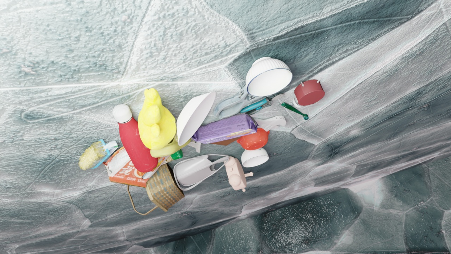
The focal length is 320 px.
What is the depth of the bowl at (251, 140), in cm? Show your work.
Opposite edges: (241, 146), (269, 131)
Real span across the line of sight ≈ 11.9 cm
Span in the image = √((269 - 241)² + (146 - 131)²) = 32 px
Depth = focal length × real span / span in the image = 320 × 11.9 / 32 = 119.0 cm
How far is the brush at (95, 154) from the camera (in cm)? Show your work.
Opposite edges: (82, 169), (115, 140)
Real span across the line of sight ≈ 13.6 cm
Span in the image = √((115 - 82)² + (169 - 140)²) = 44 px
Depth = focal length × real span / span in the image = 320 × 13.6 / 44 = 98.9 cm
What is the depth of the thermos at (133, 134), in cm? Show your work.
Opposite edges: (115, 106), (150, 171)
Real span across the line of sight ≈ 20.4 cm
Span in the image = √((150 - 115)² + (171 - 106)²) = 74 px
Depth = focal length × real span / span in the image = 320 × 20.4 / 74 = 88.2 cm
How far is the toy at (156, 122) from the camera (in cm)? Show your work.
Opposite edges: (154, 88), (154, 149)
Real span across the line of sight ≈ 15.2 cm
Span in the image = 149 - 88 = 61 px
Depth = focal length × real span / span in the image = 320 × 15.2 / 61 = 79.7 cm
